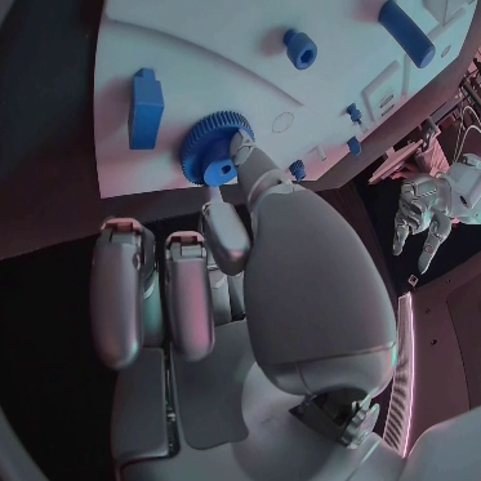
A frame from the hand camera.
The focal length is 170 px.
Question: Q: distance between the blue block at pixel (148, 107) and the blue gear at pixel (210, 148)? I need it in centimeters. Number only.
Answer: 6.0

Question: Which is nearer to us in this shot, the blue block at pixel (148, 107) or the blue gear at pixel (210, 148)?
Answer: blue block

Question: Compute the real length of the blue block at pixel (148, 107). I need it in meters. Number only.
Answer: 0.031

